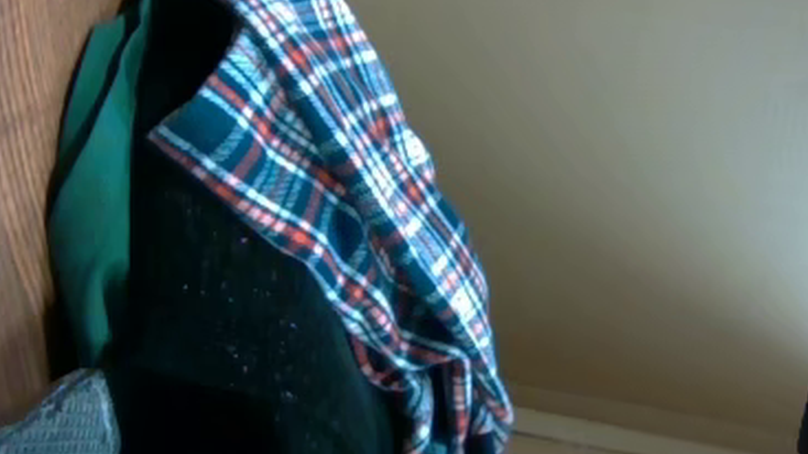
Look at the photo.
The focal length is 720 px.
[request] right or left: where does the plaid cloth at (x=289, y=135) have to go to get to the green fabric at (x=89, y=221)?
[reply] left
[request] With the green fabric at (x=89, y=221) as the reference, is the plaid cloth at (x=289, y=135) down or up on screen?
[reply] up
